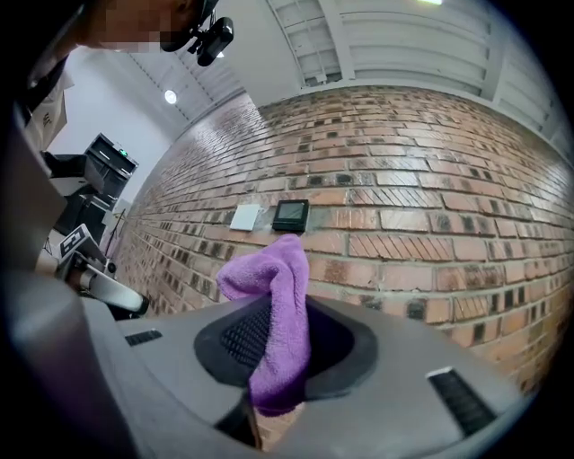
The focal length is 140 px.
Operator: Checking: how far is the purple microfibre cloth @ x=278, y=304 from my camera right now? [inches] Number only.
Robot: 3.7
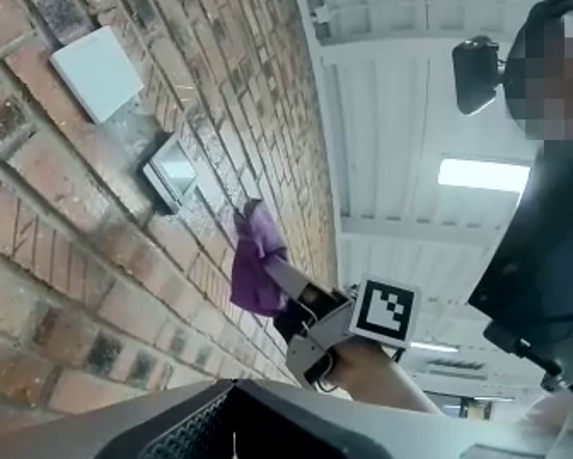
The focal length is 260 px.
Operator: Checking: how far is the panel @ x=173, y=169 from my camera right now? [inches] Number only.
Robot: 13.1
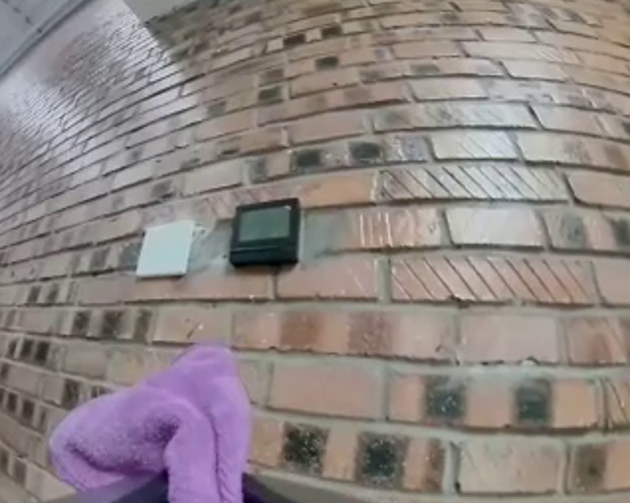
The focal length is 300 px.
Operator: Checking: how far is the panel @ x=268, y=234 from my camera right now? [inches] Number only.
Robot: 15.0
